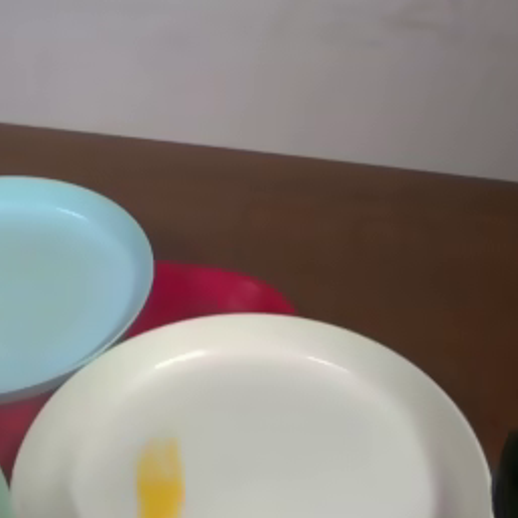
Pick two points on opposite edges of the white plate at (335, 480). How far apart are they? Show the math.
True size ≈ 18.4 cm
Edge pixels: (23, 448), (478, 448)
Size in the image = 478 − 23 = 455 px
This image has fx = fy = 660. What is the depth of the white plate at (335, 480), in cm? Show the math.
Depth = focal length × true size / size in the image = 660 × 18.4 / 455 = 26.7 cm
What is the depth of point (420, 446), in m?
0.28
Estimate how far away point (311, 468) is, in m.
0.28
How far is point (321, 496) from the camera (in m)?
0.27
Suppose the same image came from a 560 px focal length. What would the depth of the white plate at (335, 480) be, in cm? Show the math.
Depth = focal length × true size / size in the image = 560 × 18.4 / 455 = 22.6 cm
